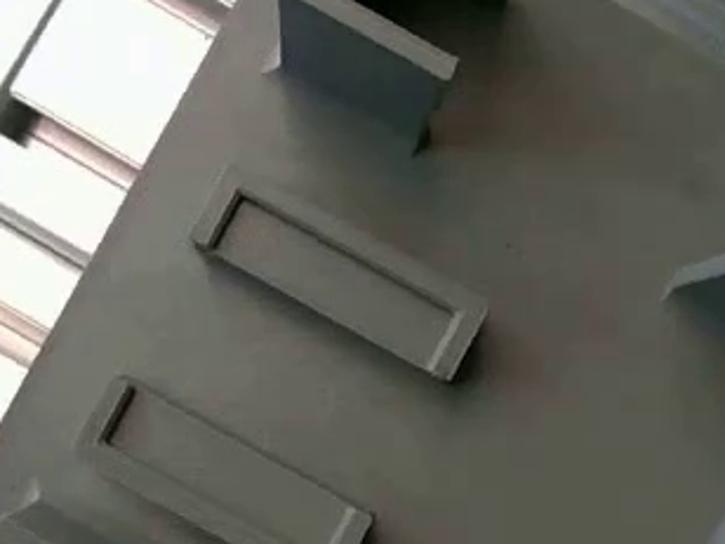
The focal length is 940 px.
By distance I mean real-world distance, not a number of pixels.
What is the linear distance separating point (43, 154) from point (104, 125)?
15 millimetres

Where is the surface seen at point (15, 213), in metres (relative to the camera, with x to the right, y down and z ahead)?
(-0.073, -0.012, 0.194)

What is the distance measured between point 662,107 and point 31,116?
0.132 meters

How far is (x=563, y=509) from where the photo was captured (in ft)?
0.626

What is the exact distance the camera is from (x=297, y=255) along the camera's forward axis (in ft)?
0.599

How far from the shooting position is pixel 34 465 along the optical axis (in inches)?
7.21

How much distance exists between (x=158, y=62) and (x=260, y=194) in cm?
4.2

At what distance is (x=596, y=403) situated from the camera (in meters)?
0.194

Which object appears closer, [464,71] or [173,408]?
[173,408]

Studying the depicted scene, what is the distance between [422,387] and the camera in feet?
0.628

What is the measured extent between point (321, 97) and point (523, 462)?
86 mm

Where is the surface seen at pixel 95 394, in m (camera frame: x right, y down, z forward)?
(-0.054, 0.025, 0.186)

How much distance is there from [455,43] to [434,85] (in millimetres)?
41

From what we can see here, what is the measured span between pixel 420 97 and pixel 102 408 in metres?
0.082

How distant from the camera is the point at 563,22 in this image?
0.665 ft

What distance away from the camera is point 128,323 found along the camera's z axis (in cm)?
18.9

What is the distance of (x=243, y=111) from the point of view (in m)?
0.196

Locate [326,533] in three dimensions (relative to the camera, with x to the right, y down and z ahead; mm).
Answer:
(-7, 50, 176)

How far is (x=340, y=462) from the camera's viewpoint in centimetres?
18.8
